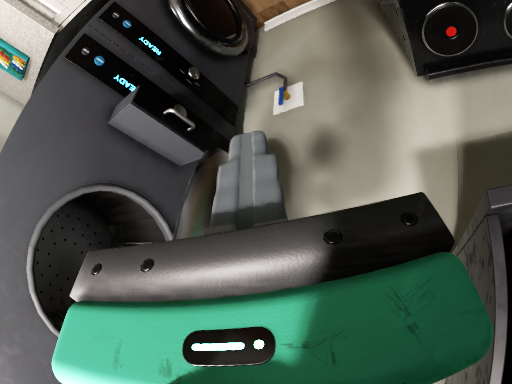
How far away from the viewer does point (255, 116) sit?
3.611 feet

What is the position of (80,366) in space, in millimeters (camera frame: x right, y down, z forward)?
(-43, 43, 42)

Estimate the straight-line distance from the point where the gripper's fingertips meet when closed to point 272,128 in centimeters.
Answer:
88.8

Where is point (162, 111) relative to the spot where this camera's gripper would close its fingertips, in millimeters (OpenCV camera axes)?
(-219, -165, 414)

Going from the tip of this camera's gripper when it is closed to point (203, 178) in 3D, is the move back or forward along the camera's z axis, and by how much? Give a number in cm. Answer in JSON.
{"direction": "forward", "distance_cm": 14.8}

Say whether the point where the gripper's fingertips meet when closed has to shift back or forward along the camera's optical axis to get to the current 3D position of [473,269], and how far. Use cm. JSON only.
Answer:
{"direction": "forward", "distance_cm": 9.3}

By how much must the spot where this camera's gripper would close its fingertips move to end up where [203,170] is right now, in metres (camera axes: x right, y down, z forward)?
(-0.062, 0.000, 0.162)

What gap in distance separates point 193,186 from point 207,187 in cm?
1.9

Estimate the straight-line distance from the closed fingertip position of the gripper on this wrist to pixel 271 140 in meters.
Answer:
0.853

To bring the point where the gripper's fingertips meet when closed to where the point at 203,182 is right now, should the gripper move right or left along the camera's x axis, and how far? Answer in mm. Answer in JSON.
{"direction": "left", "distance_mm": 58}

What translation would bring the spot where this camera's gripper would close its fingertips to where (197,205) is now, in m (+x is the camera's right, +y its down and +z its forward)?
(-0.058, 0.041, 0.112)

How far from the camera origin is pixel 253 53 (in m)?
1.356

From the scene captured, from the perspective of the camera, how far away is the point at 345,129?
80.0 cm

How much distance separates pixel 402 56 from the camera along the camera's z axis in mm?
757

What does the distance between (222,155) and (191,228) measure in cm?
15.5

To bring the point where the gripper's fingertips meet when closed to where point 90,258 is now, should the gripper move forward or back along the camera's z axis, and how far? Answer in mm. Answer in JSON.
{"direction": "back", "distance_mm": 77}

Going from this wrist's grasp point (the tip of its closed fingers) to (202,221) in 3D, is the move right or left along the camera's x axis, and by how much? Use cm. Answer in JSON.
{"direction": "left", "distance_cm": 5.1}

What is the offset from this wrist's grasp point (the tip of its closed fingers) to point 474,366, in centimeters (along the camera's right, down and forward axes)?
(26.4, 23.5, 2.6)

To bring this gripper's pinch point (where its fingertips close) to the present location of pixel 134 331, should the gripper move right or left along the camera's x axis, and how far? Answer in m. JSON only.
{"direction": "left", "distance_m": 0.025}
